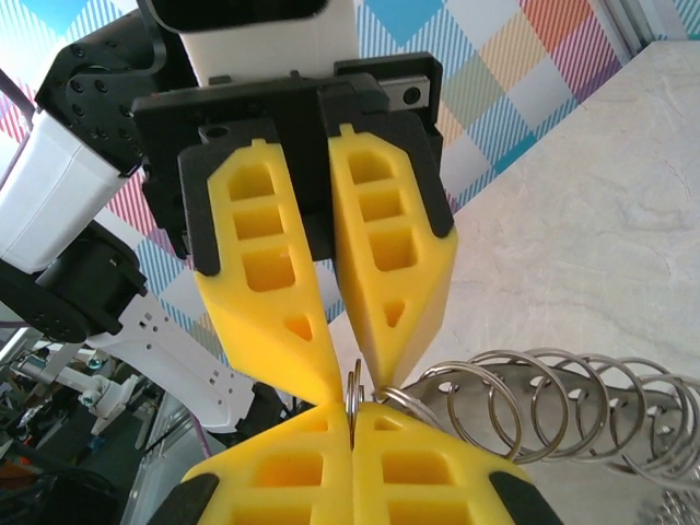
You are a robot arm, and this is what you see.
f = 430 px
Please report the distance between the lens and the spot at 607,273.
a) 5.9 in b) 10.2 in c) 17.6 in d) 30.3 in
c
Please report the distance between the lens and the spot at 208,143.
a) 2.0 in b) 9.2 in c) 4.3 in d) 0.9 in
c
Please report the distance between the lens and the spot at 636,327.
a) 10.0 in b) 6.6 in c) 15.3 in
c
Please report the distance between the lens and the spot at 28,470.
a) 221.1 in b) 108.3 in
b
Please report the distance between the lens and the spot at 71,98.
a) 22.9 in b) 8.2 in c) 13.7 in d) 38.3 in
b
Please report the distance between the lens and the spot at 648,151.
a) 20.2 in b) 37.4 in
a
